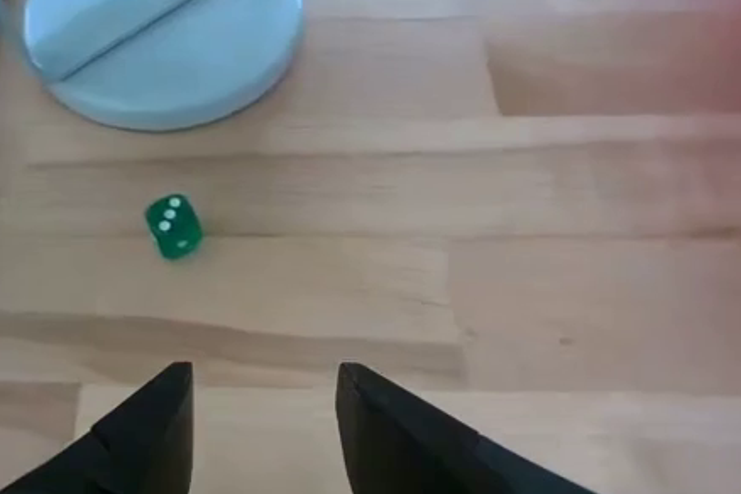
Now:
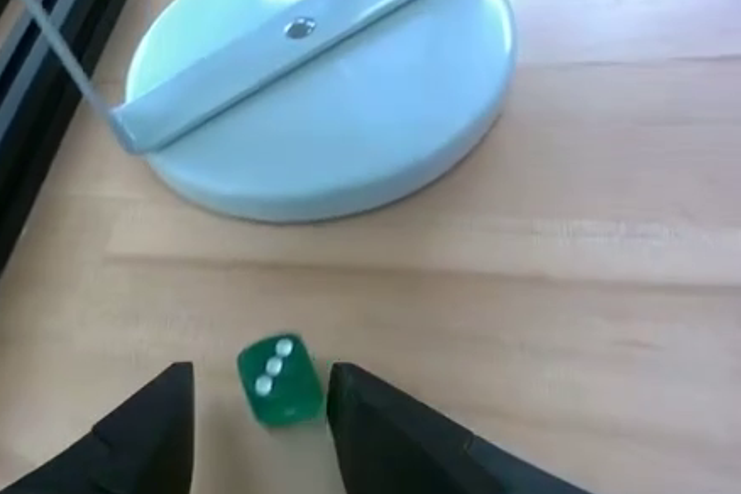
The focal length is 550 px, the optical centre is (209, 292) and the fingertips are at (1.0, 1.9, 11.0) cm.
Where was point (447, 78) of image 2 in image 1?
[263, 26]
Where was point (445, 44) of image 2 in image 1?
[258, 3]
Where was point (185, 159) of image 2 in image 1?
[84, 87]
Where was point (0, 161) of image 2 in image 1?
out of view
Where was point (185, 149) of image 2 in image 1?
[83, 79]
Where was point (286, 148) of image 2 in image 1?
[157, 76]
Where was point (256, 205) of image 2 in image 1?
[139, 120]
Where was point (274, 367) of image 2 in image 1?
[170, 215]
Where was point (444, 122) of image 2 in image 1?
[261, 56]
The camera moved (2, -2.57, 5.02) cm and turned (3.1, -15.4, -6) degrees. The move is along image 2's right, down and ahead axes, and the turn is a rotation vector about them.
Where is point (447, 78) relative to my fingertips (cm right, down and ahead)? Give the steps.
In image 1: (263, 26)
Lens distortion: small, but the point shifts too little to triangulate reliably
Depth ≈ 12.6 cm
Right of the camera = (x − centre x) × depth / focal length = (447 − 209) × 12.6 / 550 = 5.5 cm
Down from the camera = (y − centre y) × depth / focal length = (78 − 292) × 12.6 / 550 = -4.9 cm
From the fingertips = (right, down, depth) − fingertips = (5.5, -4.9, 12.6) − (1.0, 1.9, 11.0) = (4.5, -6.8, 1.6) cm
Is that point where the fingertips would close? no
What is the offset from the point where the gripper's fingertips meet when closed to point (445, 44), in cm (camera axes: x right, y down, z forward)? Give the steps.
In image 1: (258, 3)
Lens distortion: small
Corrected for the turn = (258, 3) rotated by (-3.1, 15.4, 6) degrees = (441, 36)
Shift in y = 36 − 44 = -8 px, too small to triangulate
Depth ≈ 12.9 cm
Right of the camera = (x − centre x) × depth / focal length = (445 − 209) × 12.9 / 550 = 5.5 cm
Down from the camera = (y − centre y) × depth / focal length = (44 − 292) × 12.9 / 550 = -5.8 cm
From the fingertips = (right, down, depth) − fingertips = (5.5, -5.8, 12.9) − (1.0, 1.9, 11.0) = (4.5, -7.7, 1.9) cm
Is that point where the fingertips would close? no
